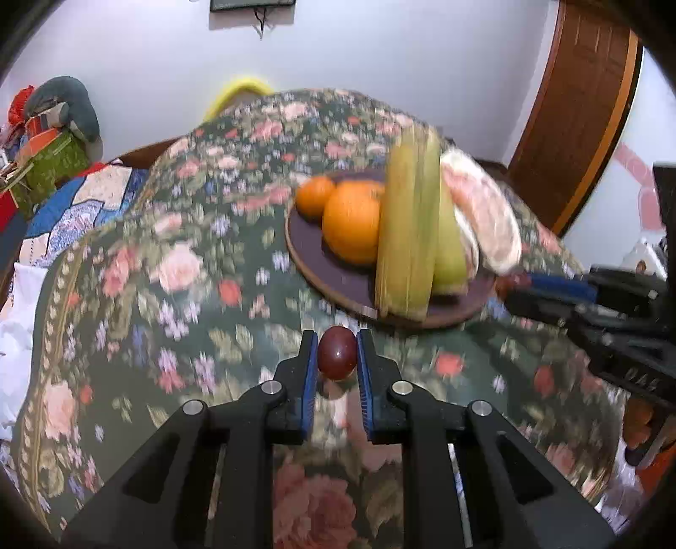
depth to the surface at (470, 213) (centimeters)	19.1
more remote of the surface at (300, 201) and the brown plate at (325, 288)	surface at (300, 201)
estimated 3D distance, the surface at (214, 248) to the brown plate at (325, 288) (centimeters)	9.9
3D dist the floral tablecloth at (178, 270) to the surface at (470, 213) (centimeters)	23.4
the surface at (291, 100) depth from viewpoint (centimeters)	46.7
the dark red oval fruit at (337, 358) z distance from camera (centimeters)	11.1
